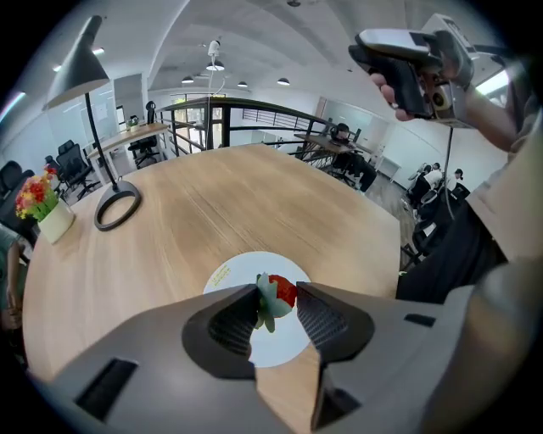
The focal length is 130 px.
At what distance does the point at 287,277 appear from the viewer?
183 millimetres

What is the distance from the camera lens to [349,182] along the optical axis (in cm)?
243.4

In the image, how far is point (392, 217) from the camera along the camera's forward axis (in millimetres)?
397

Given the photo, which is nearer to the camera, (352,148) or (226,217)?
(226,217)

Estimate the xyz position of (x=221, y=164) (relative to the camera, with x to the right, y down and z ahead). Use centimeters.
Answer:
(-18.8, -20.2, 42.8)

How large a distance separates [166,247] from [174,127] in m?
2.18

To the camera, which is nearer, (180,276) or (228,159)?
(180,276)

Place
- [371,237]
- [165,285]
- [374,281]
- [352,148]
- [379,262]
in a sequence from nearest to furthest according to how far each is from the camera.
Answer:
[165,285]
[374,281]
[379,262]
[371,237]
[352,148]

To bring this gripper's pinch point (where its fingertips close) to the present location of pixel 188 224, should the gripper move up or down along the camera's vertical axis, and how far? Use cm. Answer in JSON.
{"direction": "up", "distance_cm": 4.3}

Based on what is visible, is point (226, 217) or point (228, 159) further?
point (228, 159)

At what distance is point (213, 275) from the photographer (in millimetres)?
162

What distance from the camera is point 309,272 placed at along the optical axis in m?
0.20

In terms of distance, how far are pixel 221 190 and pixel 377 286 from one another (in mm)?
418

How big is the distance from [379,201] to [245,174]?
321.0 cm

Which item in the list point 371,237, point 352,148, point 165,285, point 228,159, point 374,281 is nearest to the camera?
point 165,285

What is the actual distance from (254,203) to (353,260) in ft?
0.84

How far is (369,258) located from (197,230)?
0.36 m

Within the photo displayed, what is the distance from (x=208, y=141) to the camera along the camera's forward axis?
2.701ft

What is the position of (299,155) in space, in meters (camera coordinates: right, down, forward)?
(0.450, -1.114, 2.078)

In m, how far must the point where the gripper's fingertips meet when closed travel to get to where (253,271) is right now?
0.09

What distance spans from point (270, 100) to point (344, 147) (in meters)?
5.19

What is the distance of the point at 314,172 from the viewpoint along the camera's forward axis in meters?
0.52

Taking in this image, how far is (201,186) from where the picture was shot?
31.6cm

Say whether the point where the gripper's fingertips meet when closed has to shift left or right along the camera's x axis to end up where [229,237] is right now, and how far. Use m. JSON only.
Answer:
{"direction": "left", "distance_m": 0.087}

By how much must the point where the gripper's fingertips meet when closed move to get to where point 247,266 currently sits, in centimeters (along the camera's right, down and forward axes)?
(-4.7, 1.9, 7.5)

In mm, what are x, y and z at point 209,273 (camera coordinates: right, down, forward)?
(-96, 82, 172)

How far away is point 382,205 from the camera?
7.511 ft
